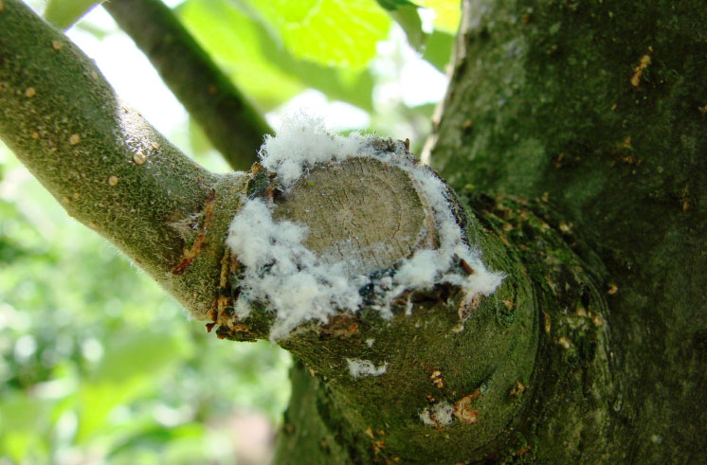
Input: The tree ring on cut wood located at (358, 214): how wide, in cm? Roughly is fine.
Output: 2 cm
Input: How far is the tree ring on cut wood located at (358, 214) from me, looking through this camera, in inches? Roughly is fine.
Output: 3 in
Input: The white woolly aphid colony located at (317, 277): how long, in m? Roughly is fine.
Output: 0.03 m
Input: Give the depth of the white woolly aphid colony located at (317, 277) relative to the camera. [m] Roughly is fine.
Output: 0.07 m
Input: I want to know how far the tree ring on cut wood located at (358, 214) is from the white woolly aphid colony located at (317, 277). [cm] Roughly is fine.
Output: 1 cm
